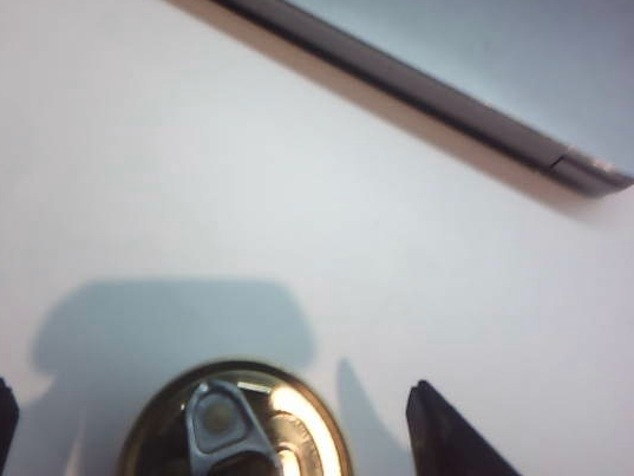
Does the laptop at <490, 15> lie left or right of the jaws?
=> right
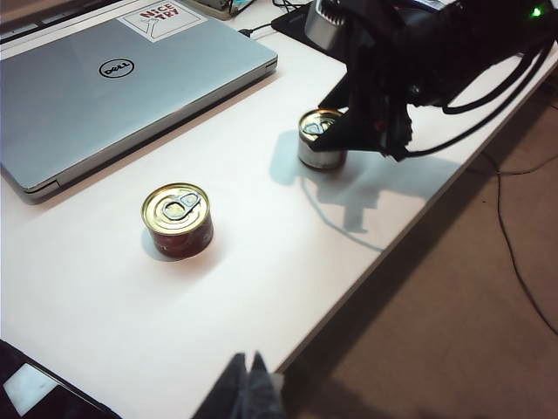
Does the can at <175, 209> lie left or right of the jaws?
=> left
